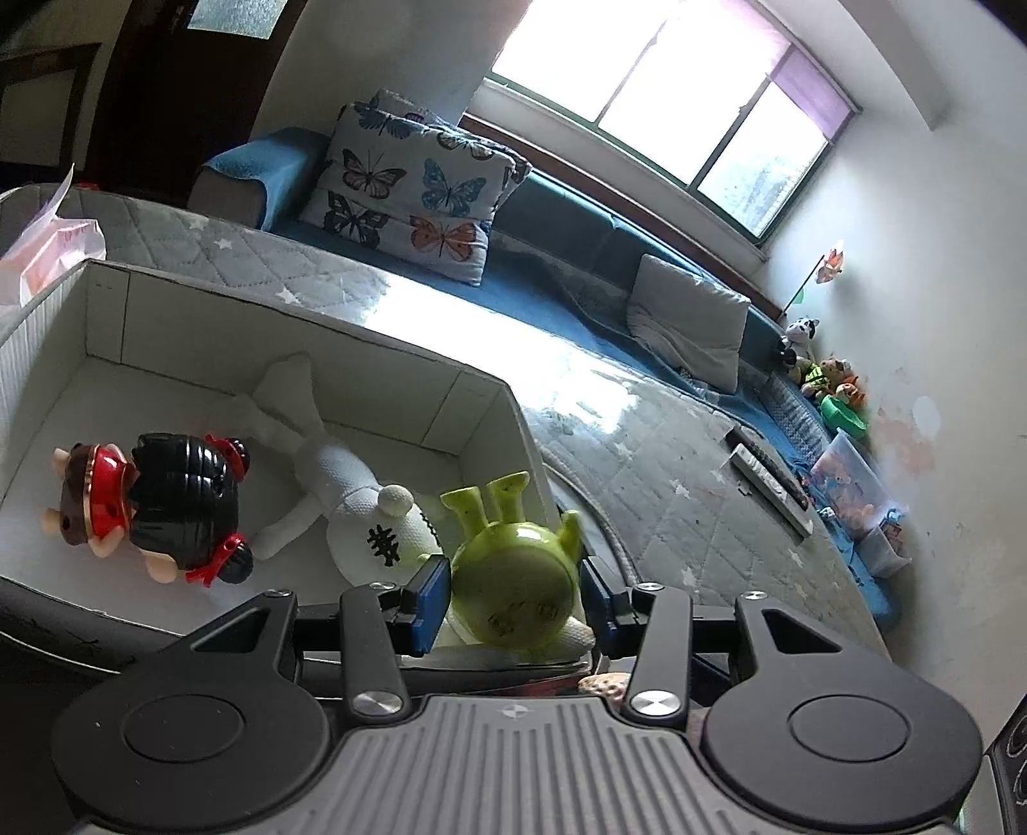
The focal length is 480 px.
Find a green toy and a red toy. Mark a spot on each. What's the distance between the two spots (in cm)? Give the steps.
Green toy: pixel (515, 572), depth ~ 14.3 cm
Red toy: pixel (172, 497), depth ~ 14.5 cm
Difference across the image ~ 13.0 cm
Depth difference = 14.5 - 14.3 = 0.2 cm
Straight-line distance = sqrt(difference across the image**2 + depth difference**2) = sqrt(13.0**2 + 0.2**2) = 13.0 cm
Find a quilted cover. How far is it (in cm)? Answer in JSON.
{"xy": [693, 528], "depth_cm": 41.8}
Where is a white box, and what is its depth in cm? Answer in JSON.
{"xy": [115, 354], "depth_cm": 20.6}
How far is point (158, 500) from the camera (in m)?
0.141
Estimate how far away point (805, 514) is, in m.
0.572
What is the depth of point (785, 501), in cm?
55.7
